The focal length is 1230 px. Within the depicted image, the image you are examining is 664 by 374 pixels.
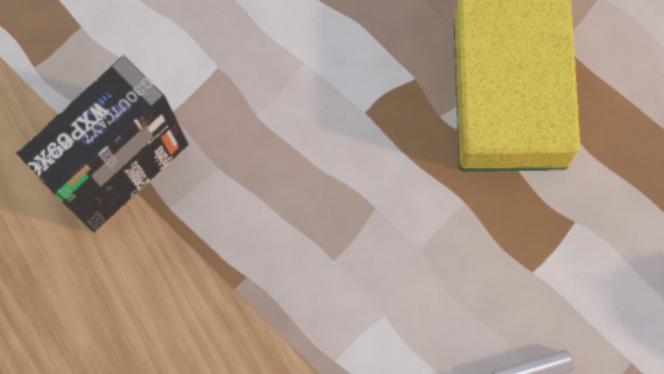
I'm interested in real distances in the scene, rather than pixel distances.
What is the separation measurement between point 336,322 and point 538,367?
105mm

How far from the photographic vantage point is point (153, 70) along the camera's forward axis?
2.269ft

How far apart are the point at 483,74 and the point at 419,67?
0.175 ft

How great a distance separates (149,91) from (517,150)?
18.9 cm

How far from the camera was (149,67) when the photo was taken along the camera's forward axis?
27.25 inches

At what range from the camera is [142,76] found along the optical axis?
596mm

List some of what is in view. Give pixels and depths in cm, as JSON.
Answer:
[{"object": "box", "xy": [105, 143], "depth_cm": 58.8}, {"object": "sponge", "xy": [516, 80], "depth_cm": 64.4}]

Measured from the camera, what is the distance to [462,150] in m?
0.65

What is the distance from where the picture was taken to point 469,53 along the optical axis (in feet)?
2.12

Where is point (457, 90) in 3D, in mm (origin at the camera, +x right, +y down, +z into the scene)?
(68, -52, 675)

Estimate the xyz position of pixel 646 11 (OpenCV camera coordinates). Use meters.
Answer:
(0.173, -0.097, 0.693)

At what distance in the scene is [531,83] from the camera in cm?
64.3

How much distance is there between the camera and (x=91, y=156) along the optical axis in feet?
1.93

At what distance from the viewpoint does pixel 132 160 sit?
2.062 ft
